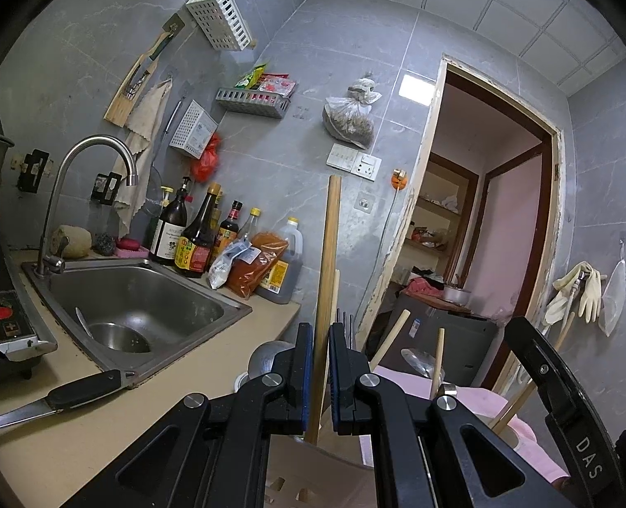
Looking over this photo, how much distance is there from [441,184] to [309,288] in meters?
1.914

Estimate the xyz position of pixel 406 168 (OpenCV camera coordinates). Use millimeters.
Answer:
(318, -296, 789)

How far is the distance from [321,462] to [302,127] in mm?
911

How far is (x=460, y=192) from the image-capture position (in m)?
2.019

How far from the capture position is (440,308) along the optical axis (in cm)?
113.5

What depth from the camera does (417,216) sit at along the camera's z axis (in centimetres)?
210.1

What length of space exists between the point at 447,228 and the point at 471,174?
579mm

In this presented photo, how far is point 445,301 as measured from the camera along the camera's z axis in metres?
1.354

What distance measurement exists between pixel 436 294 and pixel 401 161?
1190mm

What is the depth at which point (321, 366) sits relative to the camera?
111 mm

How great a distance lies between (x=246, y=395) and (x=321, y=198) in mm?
774

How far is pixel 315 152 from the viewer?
810mm

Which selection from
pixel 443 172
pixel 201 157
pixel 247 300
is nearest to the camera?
pixel 247 300

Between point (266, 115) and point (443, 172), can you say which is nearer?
point (266, 115)

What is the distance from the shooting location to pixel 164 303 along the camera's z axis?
55.6 centimetres

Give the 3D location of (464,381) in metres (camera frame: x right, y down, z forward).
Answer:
(0.863, 0.720, 1.112)

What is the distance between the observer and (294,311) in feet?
2.318

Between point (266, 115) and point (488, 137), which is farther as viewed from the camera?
point (488, 137)

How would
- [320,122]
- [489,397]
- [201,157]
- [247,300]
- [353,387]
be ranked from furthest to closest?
[320,122]
[201,157]
[247,300]
[489,397]
[353,387]

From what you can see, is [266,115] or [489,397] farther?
[266,115]

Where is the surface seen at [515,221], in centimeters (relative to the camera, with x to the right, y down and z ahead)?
(132.2, -23.5, 125.4)

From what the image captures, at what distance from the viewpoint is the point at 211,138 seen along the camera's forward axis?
2.478 feet

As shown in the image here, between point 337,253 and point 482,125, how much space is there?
70.78 inches
